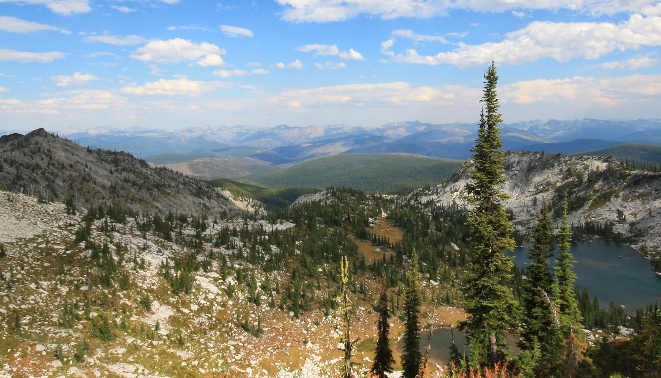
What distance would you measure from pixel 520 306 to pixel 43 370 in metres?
33.8

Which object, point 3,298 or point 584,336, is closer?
point 584,336

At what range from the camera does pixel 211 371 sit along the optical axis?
3630cm

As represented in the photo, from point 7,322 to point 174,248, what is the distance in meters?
27.5

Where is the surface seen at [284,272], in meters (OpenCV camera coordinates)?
(-8.12, 15.20, 66.15)

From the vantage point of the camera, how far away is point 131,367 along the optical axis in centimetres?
3247

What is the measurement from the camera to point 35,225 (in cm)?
4484

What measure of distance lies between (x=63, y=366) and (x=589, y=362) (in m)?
35.9

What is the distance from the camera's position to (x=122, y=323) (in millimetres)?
37149

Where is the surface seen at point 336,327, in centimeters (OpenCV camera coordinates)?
(103, 2122, 5508)

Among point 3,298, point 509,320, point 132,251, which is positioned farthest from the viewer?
point 132,251

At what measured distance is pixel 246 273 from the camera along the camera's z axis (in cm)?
5856

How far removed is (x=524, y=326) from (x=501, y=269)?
28.5 ft

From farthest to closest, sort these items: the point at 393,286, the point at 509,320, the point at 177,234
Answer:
the point at 393,286
the point at 177,234
the point at 509,320

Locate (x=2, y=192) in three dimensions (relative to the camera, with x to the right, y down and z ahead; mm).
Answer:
(-41272, 566, 48572)

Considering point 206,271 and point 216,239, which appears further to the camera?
point 216,239

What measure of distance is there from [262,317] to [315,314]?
9.00 m

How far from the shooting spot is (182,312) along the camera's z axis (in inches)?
1758

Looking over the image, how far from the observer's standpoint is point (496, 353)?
76.7 ft

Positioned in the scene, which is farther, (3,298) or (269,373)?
(269,373)

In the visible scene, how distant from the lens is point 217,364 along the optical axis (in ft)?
127

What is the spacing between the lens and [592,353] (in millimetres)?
21452

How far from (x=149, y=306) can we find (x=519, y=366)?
37.2m
